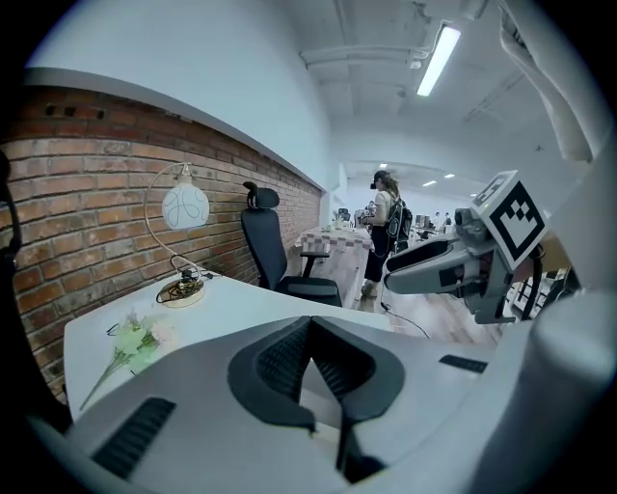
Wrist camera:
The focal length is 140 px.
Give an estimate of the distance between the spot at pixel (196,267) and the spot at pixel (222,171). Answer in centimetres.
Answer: Around 58.5 cm.
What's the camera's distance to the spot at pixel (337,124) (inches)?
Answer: It's about 94.5 in away.
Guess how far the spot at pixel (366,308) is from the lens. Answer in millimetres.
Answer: Looks like 1537 mm.
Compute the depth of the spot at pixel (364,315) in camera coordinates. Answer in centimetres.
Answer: 37.5 cm.
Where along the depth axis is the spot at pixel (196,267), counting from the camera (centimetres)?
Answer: Roughly 38.2 cm.
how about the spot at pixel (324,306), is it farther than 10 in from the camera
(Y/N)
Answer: Y
